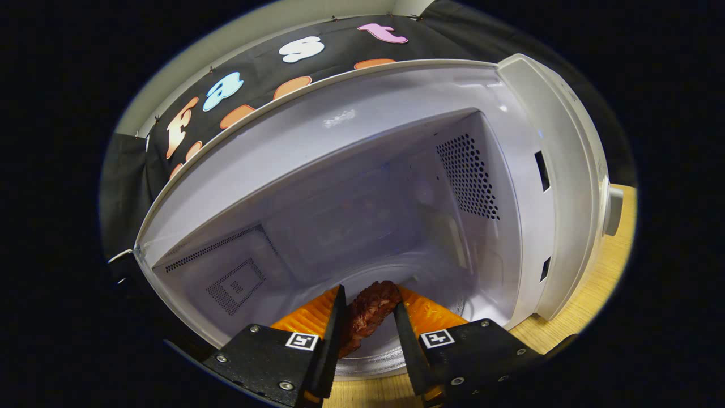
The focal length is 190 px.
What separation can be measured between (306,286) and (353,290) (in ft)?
0.358

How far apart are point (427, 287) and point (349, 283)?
131mm

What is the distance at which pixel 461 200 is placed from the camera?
126 mm

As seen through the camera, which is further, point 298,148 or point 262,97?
point 262,97

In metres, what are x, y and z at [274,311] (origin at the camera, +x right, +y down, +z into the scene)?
(-0.143, 0.188, 0.218)

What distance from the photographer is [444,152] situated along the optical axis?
0.115 metres

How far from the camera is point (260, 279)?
0.261 metres

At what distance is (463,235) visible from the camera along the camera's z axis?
0.148 m

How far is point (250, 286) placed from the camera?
8.87 inches

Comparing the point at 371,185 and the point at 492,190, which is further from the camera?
the point at 371,185

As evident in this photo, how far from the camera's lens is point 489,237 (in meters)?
0.102

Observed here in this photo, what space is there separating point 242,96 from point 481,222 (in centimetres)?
76.5

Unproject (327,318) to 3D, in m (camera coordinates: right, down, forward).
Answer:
(-0.022, 0.078, 0.091)

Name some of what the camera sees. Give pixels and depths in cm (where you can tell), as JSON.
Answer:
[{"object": "food", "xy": [368, 312], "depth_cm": 10.8}, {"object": "open microwave oven", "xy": [527, 170]}]

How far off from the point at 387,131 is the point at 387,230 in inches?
10.60

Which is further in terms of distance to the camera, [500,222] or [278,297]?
[278,297]

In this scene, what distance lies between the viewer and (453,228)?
0.163m

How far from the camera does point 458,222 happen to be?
0.484 ft
